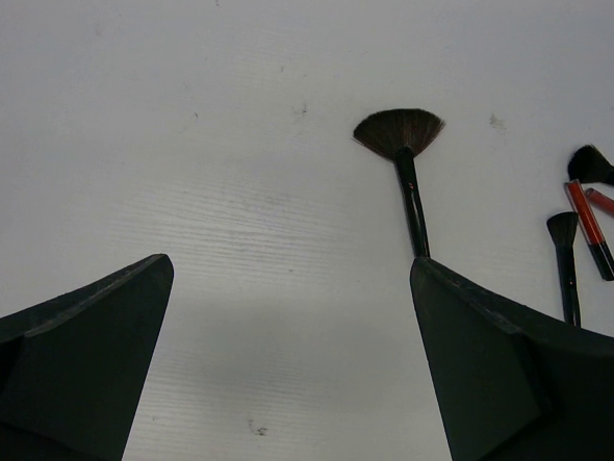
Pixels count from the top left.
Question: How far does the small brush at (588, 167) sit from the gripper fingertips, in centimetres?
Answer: 38.0cm.

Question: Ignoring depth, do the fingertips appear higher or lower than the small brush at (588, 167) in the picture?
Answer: Lower.

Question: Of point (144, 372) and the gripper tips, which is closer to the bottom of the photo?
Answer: Point (144, 372).

